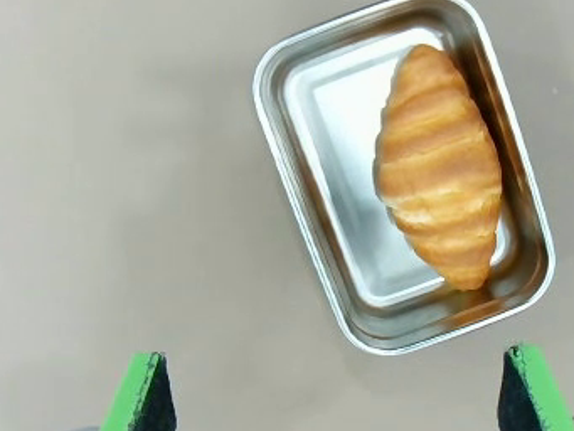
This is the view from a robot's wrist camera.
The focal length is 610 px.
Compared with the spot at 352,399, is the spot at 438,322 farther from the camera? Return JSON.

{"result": false}

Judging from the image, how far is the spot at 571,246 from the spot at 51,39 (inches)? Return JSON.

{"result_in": 14.4}

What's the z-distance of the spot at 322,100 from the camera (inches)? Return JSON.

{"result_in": 14.3}

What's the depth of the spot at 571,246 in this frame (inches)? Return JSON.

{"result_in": 14.5}

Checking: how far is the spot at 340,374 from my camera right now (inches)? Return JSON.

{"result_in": 15.8}

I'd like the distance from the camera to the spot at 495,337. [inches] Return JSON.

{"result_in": 15.2}

